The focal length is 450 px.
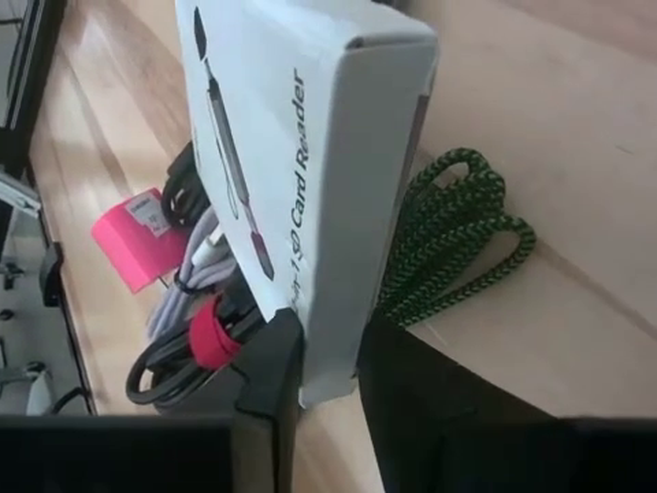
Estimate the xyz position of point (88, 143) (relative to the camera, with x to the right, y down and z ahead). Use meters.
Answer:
(-0.203, -0.088, 0.359)

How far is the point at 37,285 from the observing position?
439mm

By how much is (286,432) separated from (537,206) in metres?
0.086

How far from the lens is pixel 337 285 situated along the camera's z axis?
0.086m

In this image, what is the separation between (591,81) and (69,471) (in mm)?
130

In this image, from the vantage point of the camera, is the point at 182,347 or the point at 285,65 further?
the point at 182,347

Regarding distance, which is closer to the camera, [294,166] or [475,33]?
[294,166]

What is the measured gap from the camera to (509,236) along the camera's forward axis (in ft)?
0.401

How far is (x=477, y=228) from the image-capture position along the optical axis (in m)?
0.121

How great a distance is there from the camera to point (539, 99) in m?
0.121

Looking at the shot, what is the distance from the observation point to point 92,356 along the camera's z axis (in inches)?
12.39

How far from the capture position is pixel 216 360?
0.558ft

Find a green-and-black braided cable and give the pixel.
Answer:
(449, 233)

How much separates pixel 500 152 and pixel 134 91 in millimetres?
266

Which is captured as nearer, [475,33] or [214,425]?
[214,425]

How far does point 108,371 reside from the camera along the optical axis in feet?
0.961

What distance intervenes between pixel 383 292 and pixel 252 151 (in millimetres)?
60

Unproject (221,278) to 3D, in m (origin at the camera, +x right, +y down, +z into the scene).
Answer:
(-0.047, 0.014, 0.189)
